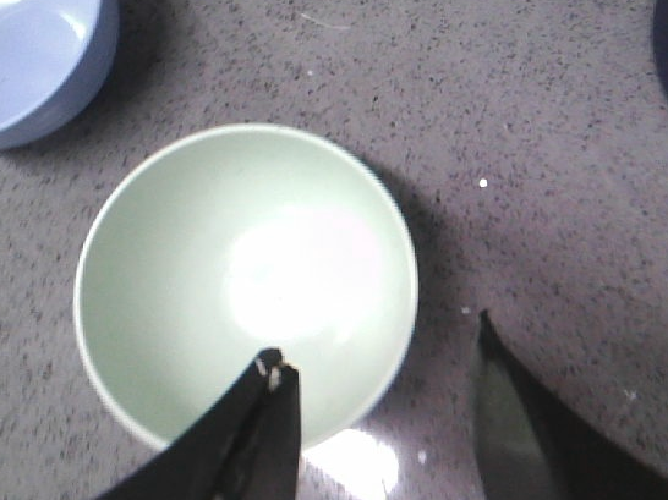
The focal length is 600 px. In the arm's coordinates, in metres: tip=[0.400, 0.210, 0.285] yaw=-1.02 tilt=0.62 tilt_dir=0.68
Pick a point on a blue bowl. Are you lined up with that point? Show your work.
Blue bowl: pixel (49, 11)
Spot straight below the gripper: (415, 383)
Error right in the picture ≈ -0.183 m
Error up in the picture ≈ 0.192 m
Picture right, in the arm's axes = (cos(yaw), sin(yaw)) = (cos(-1.02), sin(-1.02)) = (0.523, -0.852)
Picture up, in the arm's axes = (-sin(yaw), cos(yaw)) = (0.852, 0.523)
Move = error right × picture right + error up × picture up = -0.183 × (0.523, -0.852) + 0.192 × (0.852, 0.523) = (0.068, 0.256) m
New position = tip + move = (0.400, 0.210) + (0.068, 0.256) = (0.468, 0.466) m
Distance to move = √(0.068² + 0.256²) = 0.265 m
Lined up (within 0.02 m)? 0.265 ≥ 0.02, so no
